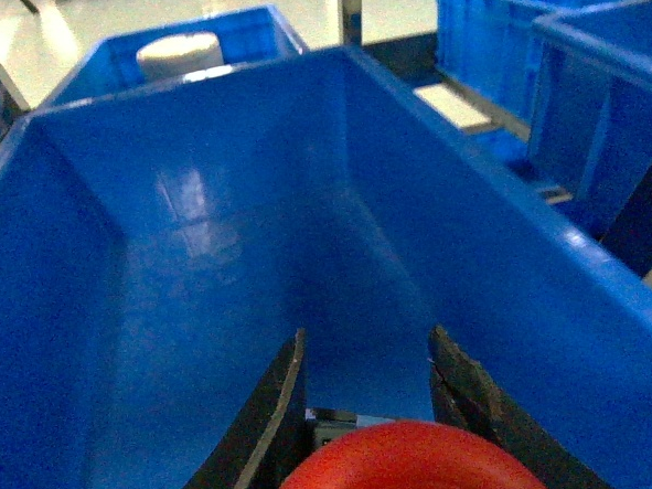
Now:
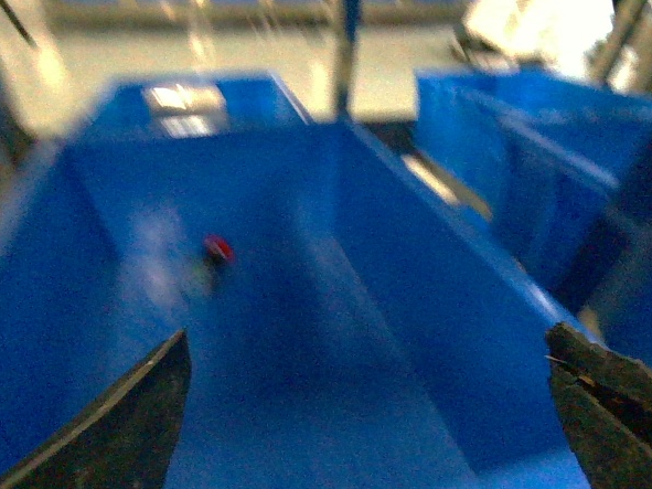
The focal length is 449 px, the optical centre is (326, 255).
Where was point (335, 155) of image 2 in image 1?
[341, 90]
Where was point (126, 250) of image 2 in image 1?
[129, 224]
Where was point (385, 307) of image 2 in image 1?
[411, 261]
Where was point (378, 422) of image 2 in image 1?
[410, 394]
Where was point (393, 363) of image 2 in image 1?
[423, 324]
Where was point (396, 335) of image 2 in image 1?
[425, 291]
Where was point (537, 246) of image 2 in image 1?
[589, 170]
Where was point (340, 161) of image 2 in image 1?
[347, 97]
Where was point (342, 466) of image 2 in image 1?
hidden
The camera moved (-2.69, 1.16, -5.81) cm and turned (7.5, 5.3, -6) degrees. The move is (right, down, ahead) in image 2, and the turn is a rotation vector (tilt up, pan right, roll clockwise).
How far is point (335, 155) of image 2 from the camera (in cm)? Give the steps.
Same point in image 1: (341, 90)
Lens distortion: small
Without the rotation = (341, 90) rotated by (-7.5, -5.3, 6) degrees = (313, 154)
Disparity in x = 313 - 335 = -22 px
Pixels from centre = 313 - 326 = -13 px
Depth = (focal length * move right - pixels from centre * move ahead) / disparity = (449 * (-2.69) - (-13) * (-5.81)) / (-22) = (-1207.81 - 75.53) / (-22) = -1283.34 / (-22) = 58.3 cm
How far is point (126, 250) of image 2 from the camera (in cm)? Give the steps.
Same point in image 1: (129, 224)
Lens distortion: small
Without the rotation = (129, 224) rotated by (-7.5, -5.3, 6) degrees = (80, 259)
Disparity in x = 80 - 126 = -46 px
Pixels from centre = 80 - 326 = -246 px
Depth = (focal length * move right - pixels from centre * move ahead) / disparity = (449 * (-2.69) - (-246) * (-5.81)) / (-46) = (-1207.81 - 1429.26) / (-46) = -2637.07 / (-46) = 57.3 cm
